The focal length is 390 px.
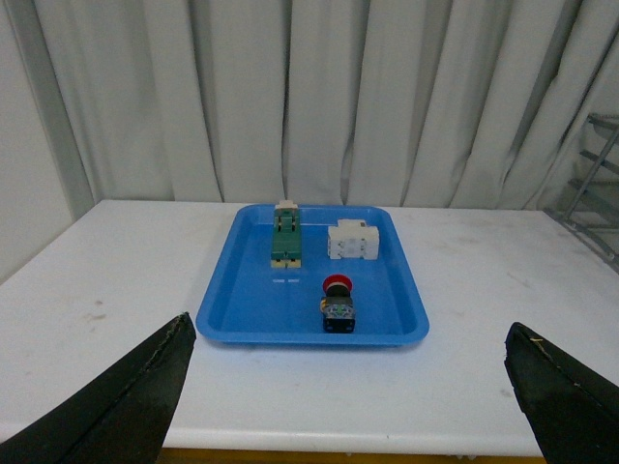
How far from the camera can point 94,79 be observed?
0.632 m

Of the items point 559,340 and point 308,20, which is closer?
point 559,340

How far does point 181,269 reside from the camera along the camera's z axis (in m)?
0.569

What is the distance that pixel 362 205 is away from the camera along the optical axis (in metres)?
0.680

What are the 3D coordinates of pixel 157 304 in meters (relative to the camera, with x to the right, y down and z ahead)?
(-0.197, 0.087, 0.500)

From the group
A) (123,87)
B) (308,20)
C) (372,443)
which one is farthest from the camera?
(123,87)

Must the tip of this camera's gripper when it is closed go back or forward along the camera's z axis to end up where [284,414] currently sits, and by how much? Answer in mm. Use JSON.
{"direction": "forward", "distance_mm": 267}

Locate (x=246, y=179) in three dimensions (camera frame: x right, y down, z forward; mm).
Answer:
(-117, -108, 718)

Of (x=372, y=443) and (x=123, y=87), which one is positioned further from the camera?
(x=123, y=87)

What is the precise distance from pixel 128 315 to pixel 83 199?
349mm

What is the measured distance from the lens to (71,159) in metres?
0.677

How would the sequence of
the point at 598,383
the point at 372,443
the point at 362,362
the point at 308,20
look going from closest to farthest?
1. the point at 598,383
2. the point at 372,443
3. the point at 362,362
4. the point at 308,20

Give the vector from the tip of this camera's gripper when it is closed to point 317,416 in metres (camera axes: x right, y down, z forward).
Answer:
(-0.001, 0.149, 0.266)

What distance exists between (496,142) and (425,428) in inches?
19.97

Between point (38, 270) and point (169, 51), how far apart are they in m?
0.382

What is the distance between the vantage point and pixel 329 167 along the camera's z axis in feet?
2.296

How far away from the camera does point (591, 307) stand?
1.669 feet

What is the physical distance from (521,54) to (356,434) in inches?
23.03

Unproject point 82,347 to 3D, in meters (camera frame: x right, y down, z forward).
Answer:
(-0.257, 0.125, 0.435)

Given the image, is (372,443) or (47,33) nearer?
(372,443)

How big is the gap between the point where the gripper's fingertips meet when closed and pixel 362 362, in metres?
0.347

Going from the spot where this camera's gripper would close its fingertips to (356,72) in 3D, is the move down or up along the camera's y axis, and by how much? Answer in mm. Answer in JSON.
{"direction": "up", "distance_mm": 285}

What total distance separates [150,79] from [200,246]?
287 millimetres

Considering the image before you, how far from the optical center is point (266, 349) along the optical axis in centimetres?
43.8

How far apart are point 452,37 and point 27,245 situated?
72.0 centimetres

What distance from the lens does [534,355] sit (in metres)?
0.088

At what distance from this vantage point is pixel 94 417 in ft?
0.211
